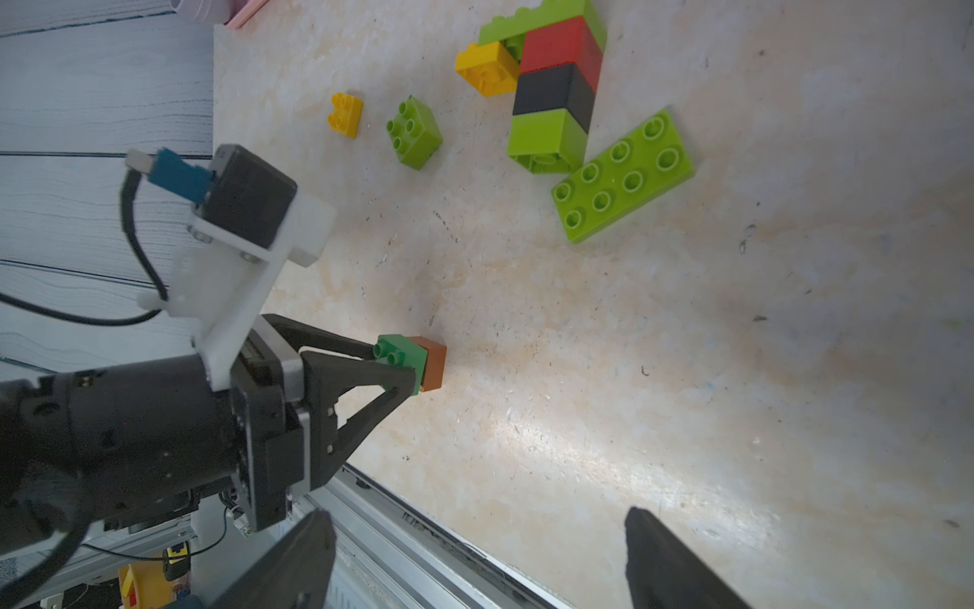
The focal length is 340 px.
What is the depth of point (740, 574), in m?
0.153
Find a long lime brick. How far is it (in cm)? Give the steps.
Location: (622, 176)
Endpoints: (603, 151), (637, 208)
Size in the image = √((637 - 603)² + (208 - 151)²) = 66 px
Real size ≈ 3.3 cm
Distance from the camera = focal length × real size / size in the image = 340 × 3.3 / 66 = 17.0 cm
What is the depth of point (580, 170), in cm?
17.9
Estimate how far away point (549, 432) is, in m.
0.208
